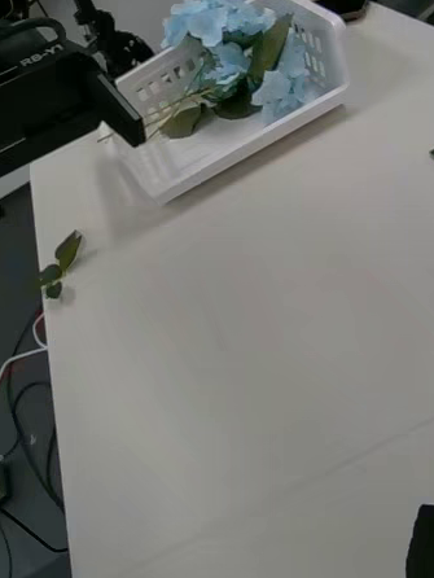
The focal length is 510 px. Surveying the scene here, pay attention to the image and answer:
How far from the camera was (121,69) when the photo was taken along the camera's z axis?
1079mm

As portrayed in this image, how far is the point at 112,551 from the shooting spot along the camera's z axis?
48.1 cm

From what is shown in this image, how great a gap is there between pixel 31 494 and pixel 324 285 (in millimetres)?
1262

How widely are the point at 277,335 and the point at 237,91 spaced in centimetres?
45.6

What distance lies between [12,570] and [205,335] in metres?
1.181

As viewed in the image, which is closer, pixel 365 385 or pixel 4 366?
pixel 365 385

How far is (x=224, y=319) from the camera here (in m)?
0.600

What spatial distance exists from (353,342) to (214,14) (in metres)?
0.542

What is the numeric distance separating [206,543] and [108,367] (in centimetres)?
24.6

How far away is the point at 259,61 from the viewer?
2.438ft

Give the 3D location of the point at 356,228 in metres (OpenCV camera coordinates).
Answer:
(0.162, -0.071, 0.608)

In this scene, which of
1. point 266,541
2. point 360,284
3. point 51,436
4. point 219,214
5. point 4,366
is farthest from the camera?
point 4,366

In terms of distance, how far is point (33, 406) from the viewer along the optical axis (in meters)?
1.677

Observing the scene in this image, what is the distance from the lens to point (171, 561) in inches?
17.93

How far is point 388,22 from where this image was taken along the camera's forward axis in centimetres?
85.2

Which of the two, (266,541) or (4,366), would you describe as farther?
(4,366)

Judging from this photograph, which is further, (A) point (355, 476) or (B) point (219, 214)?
(B) point (219, 214)

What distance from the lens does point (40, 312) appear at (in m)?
1.969

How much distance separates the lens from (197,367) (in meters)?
0.573

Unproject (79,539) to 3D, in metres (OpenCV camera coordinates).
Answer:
(-0.136, 0.248, 0.500)

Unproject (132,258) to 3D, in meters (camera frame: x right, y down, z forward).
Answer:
(-0.123, -0.044, 0.733)

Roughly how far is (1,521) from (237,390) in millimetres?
1275

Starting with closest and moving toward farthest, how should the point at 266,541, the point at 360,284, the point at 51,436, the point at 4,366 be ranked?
1. the point at 266,541
2. the point at 360,284
3. the point at 51,436
4. the point at 4,366
